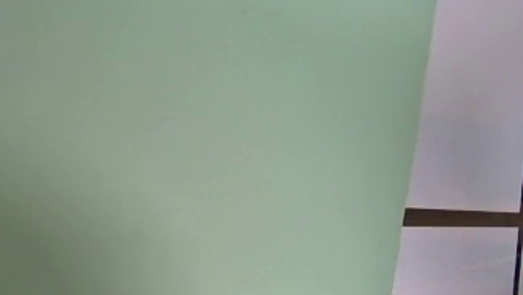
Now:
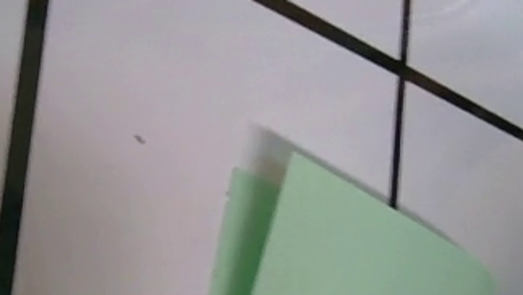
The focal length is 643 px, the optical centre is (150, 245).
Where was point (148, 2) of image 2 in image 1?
out of view
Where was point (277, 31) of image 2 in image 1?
out of view
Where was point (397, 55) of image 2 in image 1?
out of view
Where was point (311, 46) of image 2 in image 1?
out of view
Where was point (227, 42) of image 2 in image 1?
out of view
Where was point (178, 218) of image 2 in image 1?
out of view
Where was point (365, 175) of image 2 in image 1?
out of view
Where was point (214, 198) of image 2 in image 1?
out of view
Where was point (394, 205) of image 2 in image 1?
out of view
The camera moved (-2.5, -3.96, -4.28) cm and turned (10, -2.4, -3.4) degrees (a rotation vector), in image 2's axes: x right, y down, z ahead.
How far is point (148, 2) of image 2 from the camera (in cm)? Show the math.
Same point in image 1: out of view, so can't triangulate
Depth ≈ 11.4 cm
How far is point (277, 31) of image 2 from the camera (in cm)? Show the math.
Same point in image 1: out of view, so can't triangulate
Depth ≈ 13.4 cm
